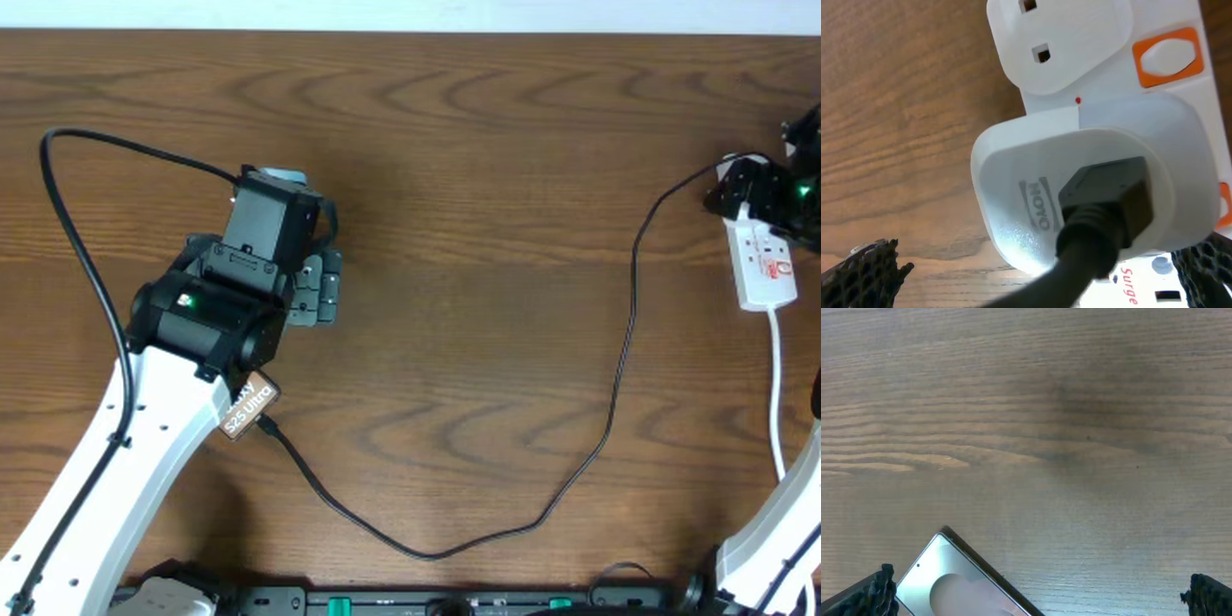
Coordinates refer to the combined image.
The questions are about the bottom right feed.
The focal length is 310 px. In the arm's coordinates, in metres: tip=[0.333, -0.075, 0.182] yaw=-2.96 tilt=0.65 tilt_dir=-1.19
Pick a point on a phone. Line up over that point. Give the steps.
Phone: at (980, 608)
Where the gripper would land: (1079, 557)
Offset right in the image ~ -0.089 m
Offset up in the image ~ -0.046 m
Image right, in the arm's axes = (cos(yaw), sin(yaw)) = (cos(-2.96), sin(-2.96)) = (-0.984, -0.181)
Image up, in the arm's axes = (-sin(yaw), cos(yaw)) = (0.181, -0.984)
Move = offset right * image right + offset up * image up = -0.089 * (-0.984, -0.181) + (-0.046) * (0.181, -0.984) = (0.079, 0.061) m
New position = tip + move = (0.333, -0.075) + (0.079, 0.061) = (0.412, -0.014) m
Length of the move = sqrt(0.079**2 + 0.061**2) = 0.100 m
Lined up before the move (within 0.02 m)? 0.100 >= 0.02, so no
